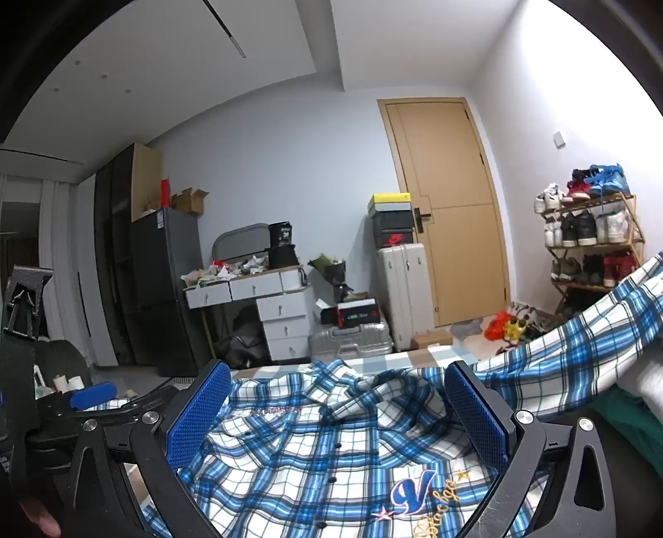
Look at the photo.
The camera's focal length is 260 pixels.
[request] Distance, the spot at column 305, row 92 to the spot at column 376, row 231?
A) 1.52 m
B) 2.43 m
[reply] A
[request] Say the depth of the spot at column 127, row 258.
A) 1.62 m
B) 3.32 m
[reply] A
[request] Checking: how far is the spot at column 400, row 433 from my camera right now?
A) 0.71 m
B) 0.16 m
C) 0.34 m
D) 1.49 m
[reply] C
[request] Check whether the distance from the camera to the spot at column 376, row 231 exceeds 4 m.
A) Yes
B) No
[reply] B
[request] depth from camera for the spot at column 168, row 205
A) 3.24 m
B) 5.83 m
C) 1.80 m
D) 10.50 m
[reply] C
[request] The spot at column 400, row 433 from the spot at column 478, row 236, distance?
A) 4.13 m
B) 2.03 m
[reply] B
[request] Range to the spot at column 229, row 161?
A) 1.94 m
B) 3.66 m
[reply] A
